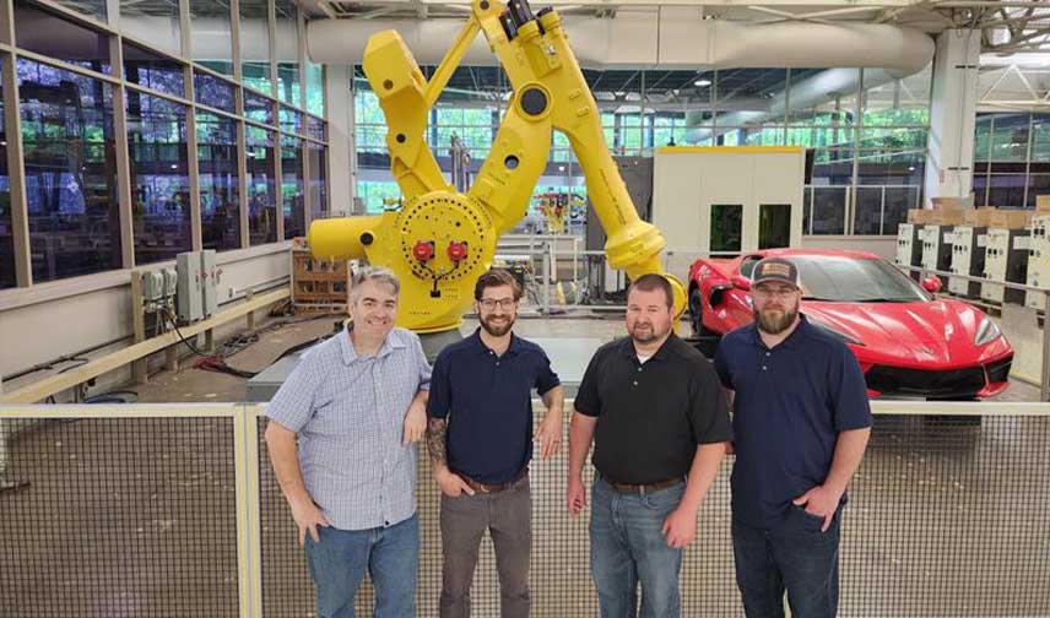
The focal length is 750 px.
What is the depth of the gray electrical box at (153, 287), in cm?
863.3
